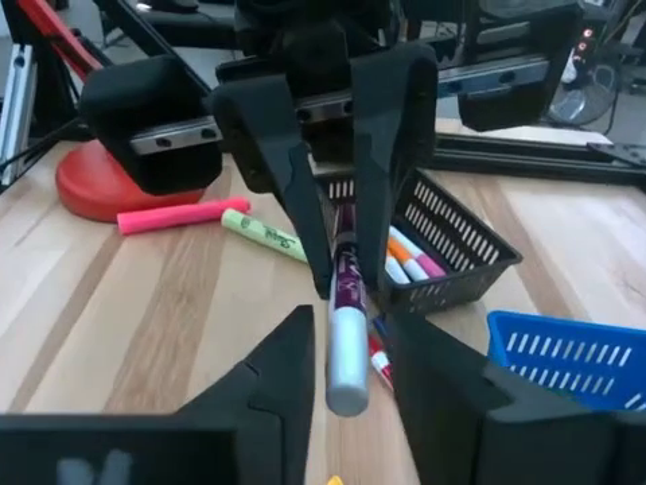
Teleop check — nudging the hand 30cm forward, would it still be short of the blue perforated plastic basket near (625, 369)? (Y/N)

N

Teleop check — nudging the hand 10cm forward, would it still be short of the green marker near (269, 236)? (Y/N)

Y

Teleop check — nudging the hand 17cm forward, would it still be short of the orange marker near (412, 268)? (Y/N)

Y

I'm aiming for the green marker near (269, 236): left or right from here?

left

Should you shift left or right to be lined up with the orange marker near (412, 268)?

right

In the left-right direction, how far is the blue perforated plastic basket near (625, 369) from the fingers?

right by 18.8cm

